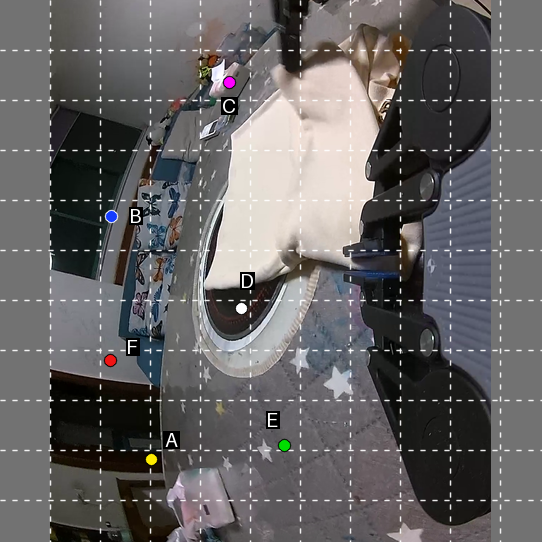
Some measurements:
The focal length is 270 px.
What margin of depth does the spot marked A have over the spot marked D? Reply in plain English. About 154 cm.
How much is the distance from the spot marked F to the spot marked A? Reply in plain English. It's about 105 cm.
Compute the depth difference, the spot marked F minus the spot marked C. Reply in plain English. The spot marked F is farther by 126 cm.
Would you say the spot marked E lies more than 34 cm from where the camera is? no
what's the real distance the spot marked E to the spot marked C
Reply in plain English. It's about 69 cm.
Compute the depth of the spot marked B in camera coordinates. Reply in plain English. Approximately 238 cm.
